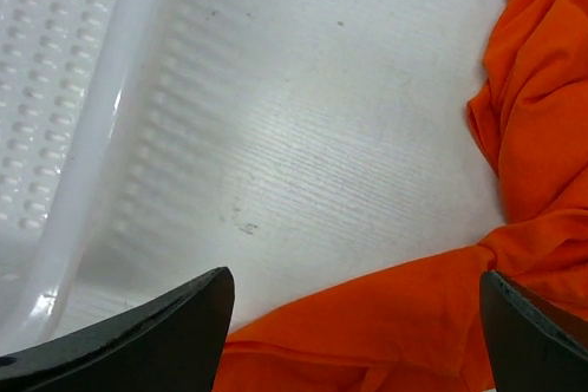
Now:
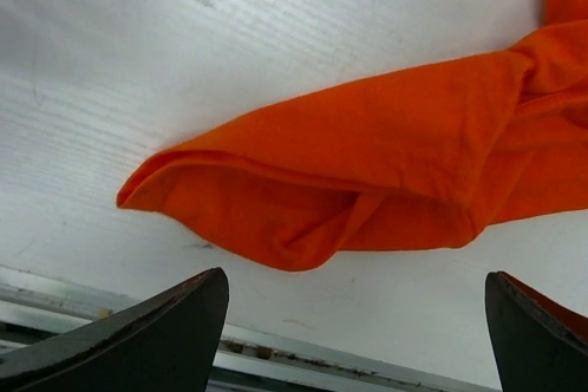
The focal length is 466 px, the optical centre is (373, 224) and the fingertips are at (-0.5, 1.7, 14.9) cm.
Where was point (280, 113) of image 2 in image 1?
[301, 307]
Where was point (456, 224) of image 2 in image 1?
[454, 391]
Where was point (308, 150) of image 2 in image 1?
[324, 335]
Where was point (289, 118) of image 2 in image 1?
[309, 310]
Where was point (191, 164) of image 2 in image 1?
[233, 353]
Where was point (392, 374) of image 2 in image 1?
out of view
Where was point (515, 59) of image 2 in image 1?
[481, 252]
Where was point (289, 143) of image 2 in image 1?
[309, 330]
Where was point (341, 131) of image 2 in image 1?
[349, 318]
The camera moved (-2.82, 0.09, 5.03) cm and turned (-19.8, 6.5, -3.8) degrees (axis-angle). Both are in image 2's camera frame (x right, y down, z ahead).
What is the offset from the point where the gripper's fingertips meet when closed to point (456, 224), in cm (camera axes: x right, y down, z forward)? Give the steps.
Match in image 1: (454, 391)
Lens distortion: small
Without the rotation = (454, 391) rotated by (19.8, -6.5, 3.8) degrees = (391, 225)
Parallax in x = 391 - 456 = -65 px
Pixels from centre = 391 - 373 = 18 px
Depth = (focal length * move right - pixels from centre * move ahead) / parallax = (466 * (-2.82) - 18 * 5.03) / (-65) = (-1314.12 - 90.54) / (-65) = -1404.66 / (-65) = 21.6 cm
Right of the camera = (x - centre x) * depth / focal length = (456 - 373) * 21.6 / 466 = 3.8 cm
Down from the camera = (y - centre y) * depth / focal length = (224 - 224) * 21.6 / 466 = 0.0 cm
Offset = (right, down, depth) - fingertips = (3.8, 0.0, 21.6) - (-0.5, 1.7, 14.9) = (4.3, -1.7, 6.7) cm
Between the fingers? no
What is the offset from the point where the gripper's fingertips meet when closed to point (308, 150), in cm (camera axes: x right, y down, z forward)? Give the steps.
Match in image 1: (324, 335)
Lens distortion: small
Without the rotation = (324, 335) rotated by (19.8, -6.5, 3.8) degrees = (269, 167)
Parallax in x = 269 - 308 = -39 px
Pixels from centre = 269 - 373 = -104 px
Depth = (focal length * move right - pixels from centre * move ahead) / parallax = (466 * (-2.82) - (-104) * 5.03) / (-39) = (-1314.12 - (-523.12)) / (-39) = -791 / (-39) = 20.3 cm
Right of the camera = (x - centre x) * depth / focal length = (308 - 373) * 20.3 / 466 = -2.8 cm
Down from the camera = (y - centre y) * depth / focal length = (150 - 224) * 20.3 / 466 = -3.2 cm
Offset = (right, down, depth) - fingertips = (-2.8, -3.2, 20.3) - (-0.5, 1.7, 14.9) = (-2.3, -4.9, 5.4) cm
Between the fingers? no
